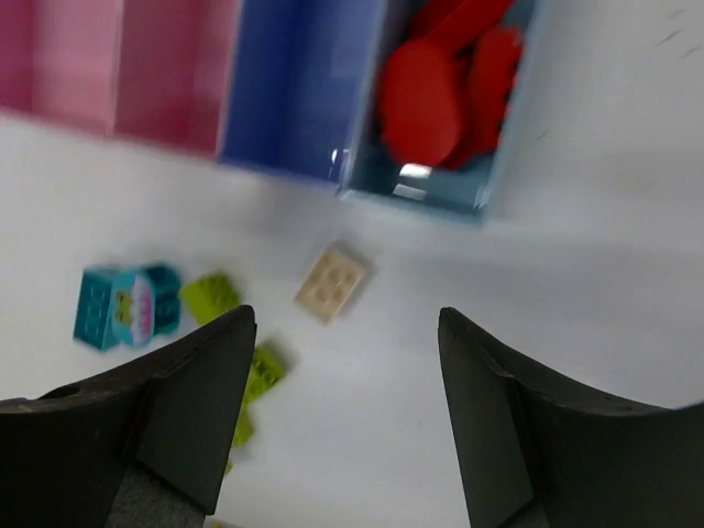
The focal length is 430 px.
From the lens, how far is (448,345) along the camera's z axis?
0.424 ft

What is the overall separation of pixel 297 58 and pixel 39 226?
0.894ft

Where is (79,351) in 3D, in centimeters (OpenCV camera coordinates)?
(-25.2, 8.1, 38.2)

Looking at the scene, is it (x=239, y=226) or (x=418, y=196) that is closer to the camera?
(x=418, y=196)

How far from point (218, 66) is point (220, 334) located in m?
0.251

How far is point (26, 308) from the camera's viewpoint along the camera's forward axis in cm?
38.9

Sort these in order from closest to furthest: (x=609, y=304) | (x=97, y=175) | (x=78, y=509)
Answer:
1. (x=78, y=509)
2. (x=609, y=304)
3. (x=97, y=175)

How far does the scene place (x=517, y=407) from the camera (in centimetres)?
7.2

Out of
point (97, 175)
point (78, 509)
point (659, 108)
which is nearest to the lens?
point (78, 509)

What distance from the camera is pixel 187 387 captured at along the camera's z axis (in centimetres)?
9.4

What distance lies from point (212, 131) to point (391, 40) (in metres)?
0.151

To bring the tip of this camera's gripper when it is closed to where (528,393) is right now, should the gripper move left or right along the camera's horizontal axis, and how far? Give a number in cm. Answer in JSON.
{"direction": "right", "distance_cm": 3.5}

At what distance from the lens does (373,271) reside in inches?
11.81

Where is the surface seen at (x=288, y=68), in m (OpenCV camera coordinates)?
(-0.048, -0.127, 0.283)

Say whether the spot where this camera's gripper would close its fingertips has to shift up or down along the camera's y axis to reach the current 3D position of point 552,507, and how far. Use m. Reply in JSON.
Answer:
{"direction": "down", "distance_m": 0.018}

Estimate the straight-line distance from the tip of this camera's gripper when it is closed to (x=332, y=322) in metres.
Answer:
0.168

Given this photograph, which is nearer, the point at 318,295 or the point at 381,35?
the point at 381,35

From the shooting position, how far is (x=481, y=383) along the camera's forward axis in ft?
0.307

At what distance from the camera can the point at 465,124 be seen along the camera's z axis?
0.213 m

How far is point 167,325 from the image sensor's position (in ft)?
1.102

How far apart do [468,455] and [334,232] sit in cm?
21.2

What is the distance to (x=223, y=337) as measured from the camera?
11.8 centimetres

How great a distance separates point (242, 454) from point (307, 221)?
20.3cm

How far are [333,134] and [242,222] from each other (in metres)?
0.095

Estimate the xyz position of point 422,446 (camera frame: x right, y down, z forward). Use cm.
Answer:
(4.4, 13.4, 31.2)

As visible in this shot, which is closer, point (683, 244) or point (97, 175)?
point (683, 244)

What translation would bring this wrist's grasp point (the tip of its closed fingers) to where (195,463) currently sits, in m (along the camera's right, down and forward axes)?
(-0.033, 0.028, -0.050)
